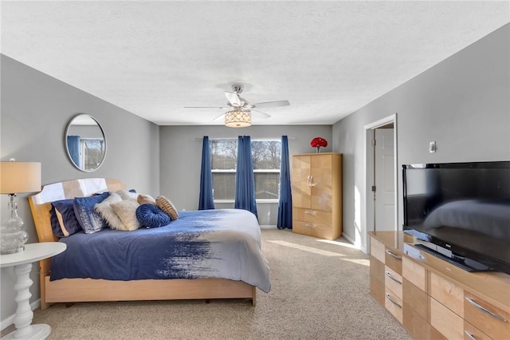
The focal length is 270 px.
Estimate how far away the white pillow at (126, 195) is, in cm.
347.5
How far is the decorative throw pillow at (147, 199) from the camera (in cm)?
342.9
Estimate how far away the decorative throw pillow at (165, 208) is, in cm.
346.7
